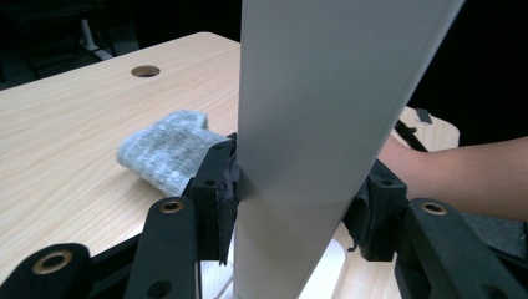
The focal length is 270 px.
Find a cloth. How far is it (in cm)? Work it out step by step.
Pixel: (162, 152)
Edge pixels: (143, 178), (198, 112)
Apparent size = √((198 - 143)² + (178 - 112)²) = 86 px
Physical size ≈ 8.4 cm
Distance from the camera = focal length × physical size / apparent size = 270 × 8.4 / 86 = 26.4 cm
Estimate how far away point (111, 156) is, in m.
0.324
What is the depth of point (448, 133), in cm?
45.4
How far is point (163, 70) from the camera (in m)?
0.502
